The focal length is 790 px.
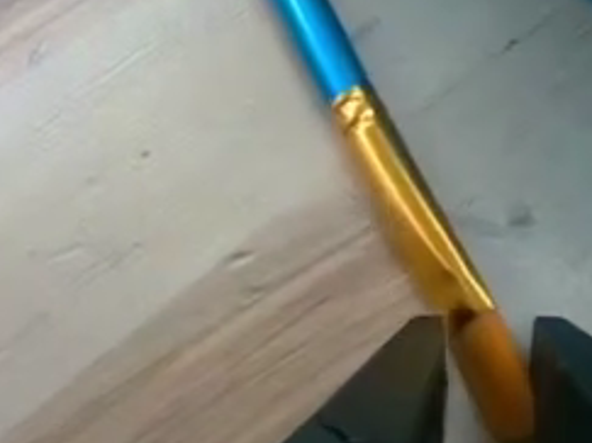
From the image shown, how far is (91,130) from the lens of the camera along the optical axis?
0.117 m

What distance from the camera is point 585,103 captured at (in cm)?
11.5

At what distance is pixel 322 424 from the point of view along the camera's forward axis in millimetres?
74

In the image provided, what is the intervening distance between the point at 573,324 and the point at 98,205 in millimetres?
66

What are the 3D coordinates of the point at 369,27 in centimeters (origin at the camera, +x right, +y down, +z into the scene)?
(1.2, -3.0, 12.0)

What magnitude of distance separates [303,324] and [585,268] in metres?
0.040

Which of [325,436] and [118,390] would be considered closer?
[325,436]

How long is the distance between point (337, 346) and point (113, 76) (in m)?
0.051

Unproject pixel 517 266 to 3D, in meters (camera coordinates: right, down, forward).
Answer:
(0.031, 0.006, 0.107)

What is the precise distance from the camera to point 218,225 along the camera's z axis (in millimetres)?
111

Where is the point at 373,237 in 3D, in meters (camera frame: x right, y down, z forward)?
(0.011, 0.002, 0.109)

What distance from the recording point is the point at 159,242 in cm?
11.1

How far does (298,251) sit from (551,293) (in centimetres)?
3.5

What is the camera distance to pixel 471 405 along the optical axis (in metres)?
0.102

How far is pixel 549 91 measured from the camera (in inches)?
4.55

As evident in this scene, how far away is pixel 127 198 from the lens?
4.45 inches

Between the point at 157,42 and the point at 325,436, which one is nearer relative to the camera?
the point at 325,436

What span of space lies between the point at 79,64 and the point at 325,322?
0.052 meters

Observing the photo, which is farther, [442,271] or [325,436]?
[442,271]

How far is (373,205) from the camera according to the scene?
4.36 inches
